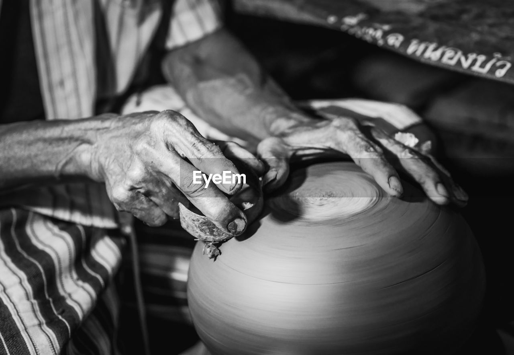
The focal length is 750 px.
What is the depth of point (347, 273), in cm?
64.6
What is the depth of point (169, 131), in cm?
67.1
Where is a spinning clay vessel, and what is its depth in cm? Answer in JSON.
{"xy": [339, 273], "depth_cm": 64.6}
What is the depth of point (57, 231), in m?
0.845
